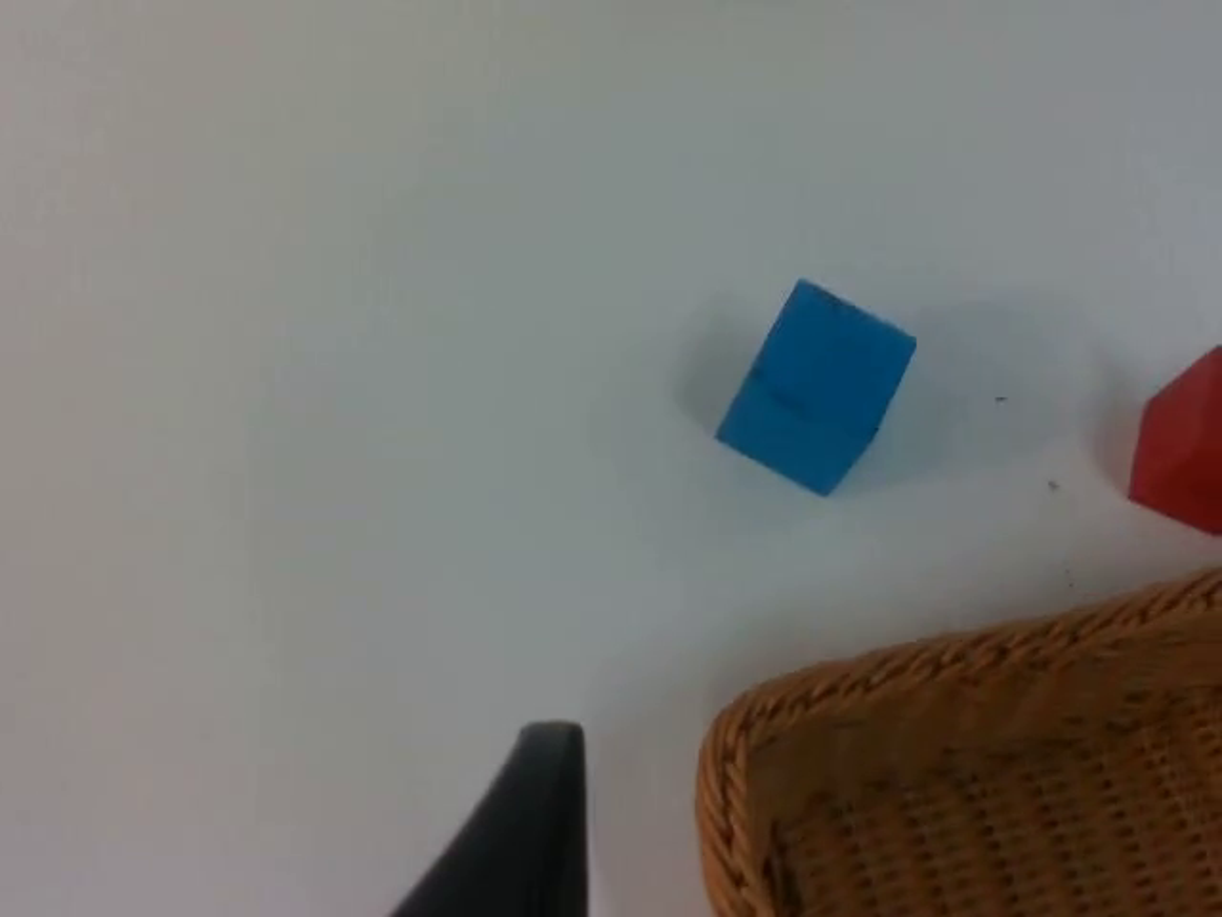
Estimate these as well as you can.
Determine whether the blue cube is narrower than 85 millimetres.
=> Yes
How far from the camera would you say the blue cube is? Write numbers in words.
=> Four hundred ten millimetres
